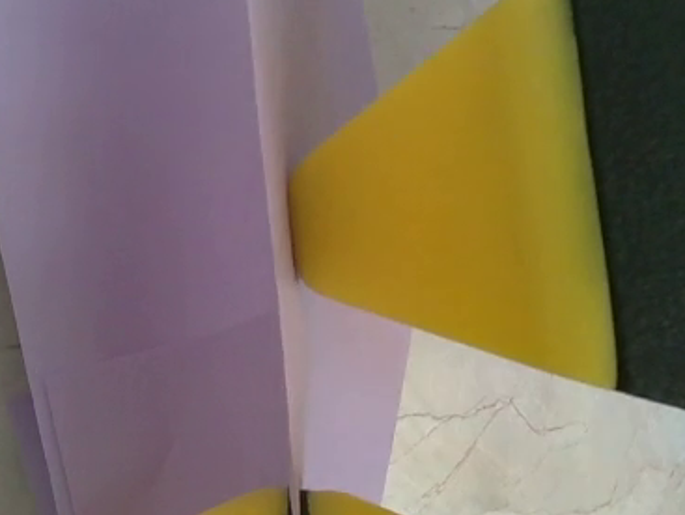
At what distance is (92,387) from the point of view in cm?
11.1

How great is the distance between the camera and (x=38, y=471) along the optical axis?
102mm

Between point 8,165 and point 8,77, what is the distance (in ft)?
0.044

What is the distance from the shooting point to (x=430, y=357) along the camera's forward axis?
0.173 meters

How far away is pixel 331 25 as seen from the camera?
161mm

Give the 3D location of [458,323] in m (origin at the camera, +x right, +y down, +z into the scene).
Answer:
(0.011, 0.006, 0.070)

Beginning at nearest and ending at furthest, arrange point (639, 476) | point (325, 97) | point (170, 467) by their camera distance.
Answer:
1. point (170, 467)
2. point (325, 97)
3. point (639, 476)

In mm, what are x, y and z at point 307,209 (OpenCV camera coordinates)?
(-4, -6, 90)

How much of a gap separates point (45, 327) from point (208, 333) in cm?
2.8

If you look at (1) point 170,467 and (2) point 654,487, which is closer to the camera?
(1) point 170,467

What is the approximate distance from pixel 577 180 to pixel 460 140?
0.48 inches

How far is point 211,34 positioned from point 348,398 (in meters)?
0.077

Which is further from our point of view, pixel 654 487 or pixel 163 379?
pixel 654 487

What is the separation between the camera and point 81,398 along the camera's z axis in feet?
0.357

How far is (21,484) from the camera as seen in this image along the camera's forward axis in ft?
0.330

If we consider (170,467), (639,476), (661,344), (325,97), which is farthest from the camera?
(639,476)

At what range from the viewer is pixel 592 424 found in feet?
0.746

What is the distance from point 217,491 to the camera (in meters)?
0.116

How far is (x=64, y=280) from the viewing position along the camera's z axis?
0.109m

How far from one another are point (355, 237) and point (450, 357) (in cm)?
10.4

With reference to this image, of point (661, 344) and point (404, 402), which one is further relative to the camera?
point (404, 402)

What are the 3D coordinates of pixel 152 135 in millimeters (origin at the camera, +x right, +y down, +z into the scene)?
(-33, -21, 124)

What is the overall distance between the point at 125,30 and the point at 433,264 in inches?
3.10
